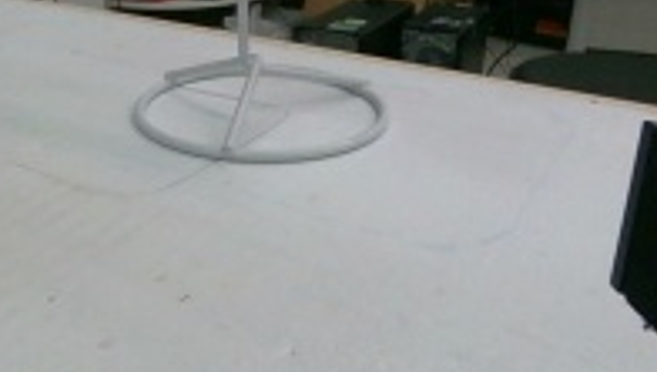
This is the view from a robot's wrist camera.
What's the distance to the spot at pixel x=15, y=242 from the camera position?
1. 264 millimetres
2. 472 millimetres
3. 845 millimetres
1
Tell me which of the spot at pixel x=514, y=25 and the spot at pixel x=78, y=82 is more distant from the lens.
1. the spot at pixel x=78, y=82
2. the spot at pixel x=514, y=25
2
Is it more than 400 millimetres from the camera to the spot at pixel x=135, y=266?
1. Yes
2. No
2
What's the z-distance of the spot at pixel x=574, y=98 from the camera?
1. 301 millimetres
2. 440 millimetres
2
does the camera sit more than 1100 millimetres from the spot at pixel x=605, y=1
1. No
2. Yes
2
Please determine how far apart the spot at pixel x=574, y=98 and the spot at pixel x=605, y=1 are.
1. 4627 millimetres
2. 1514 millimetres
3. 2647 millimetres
2
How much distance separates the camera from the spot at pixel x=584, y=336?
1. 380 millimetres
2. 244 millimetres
2
